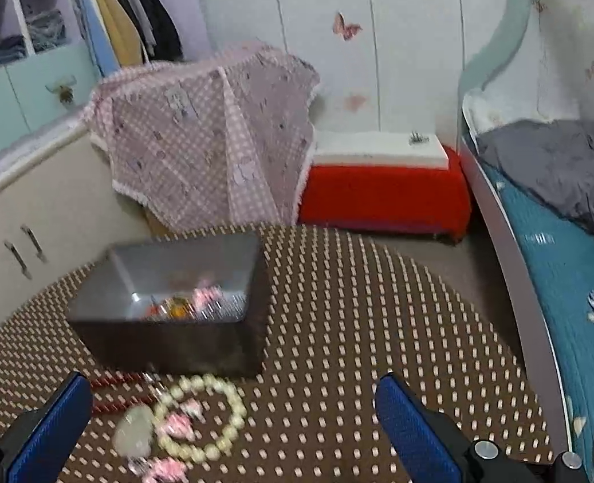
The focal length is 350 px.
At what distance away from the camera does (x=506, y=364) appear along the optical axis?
0.754ft

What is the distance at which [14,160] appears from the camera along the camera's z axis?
0.749 m

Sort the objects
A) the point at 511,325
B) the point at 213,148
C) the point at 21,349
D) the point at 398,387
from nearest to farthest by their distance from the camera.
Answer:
1. the point at 398,387
2. the point at 21,349
3. the point at 213,148
4. the point at 511,325

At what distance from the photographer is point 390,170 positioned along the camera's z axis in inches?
52.27

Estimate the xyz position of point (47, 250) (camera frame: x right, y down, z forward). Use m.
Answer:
(-0.675, 0.009, 0.794)

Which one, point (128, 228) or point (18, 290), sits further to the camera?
point (128, 228)

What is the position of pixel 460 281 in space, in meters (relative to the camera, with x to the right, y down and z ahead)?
(0.647, 0.139, 1.276)

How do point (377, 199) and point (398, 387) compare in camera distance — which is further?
point (377, 199)

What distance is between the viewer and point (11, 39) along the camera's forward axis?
682 mm

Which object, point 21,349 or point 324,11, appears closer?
point 21,349

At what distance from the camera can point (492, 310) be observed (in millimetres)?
1139

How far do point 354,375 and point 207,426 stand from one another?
0.110 m

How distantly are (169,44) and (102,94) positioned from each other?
493 millimetres

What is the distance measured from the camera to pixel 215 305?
0.301 metres

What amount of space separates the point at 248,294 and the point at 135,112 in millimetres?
959

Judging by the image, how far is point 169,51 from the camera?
4.215 feet

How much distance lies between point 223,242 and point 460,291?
1191mm

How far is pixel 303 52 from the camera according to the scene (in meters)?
1.429

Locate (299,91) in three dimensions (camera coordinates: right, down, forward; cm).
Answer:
(2.8, -58.6, 130.2)

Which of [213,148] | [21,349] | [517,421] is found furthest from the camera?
[213,148]

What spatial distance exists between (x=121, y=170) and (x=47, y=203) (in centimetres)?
30.1

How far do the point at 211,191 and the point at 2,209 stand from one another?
1.983ft

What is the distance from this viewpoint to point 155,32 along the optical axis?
3.954ft
